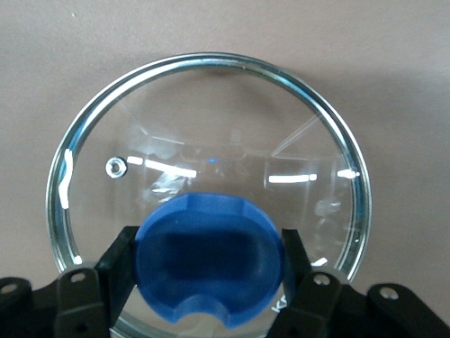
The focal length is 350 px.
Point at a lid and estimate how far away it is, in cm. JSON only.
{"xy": [206, 122], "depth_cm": 23.3}
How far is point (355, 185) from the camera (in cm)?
20.7
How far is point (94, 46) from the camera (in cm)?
22.5
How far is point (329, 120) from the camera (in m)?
0.204
